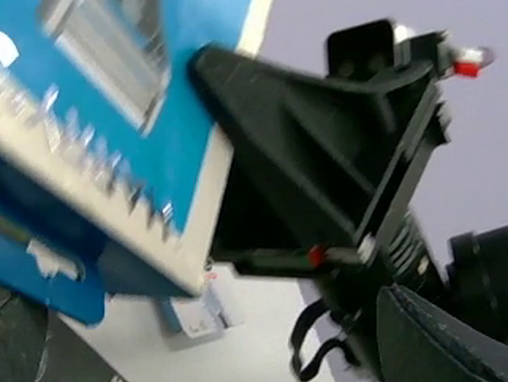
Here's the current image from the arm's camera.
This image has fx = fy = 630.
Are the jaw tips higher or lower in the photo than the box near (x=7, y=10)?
lower
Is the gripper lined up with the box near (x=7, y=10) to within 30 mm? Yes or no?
no
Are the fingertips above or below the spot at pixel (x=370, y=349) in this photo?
above
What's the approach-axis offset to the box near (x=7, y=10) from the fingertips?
2.5 cm
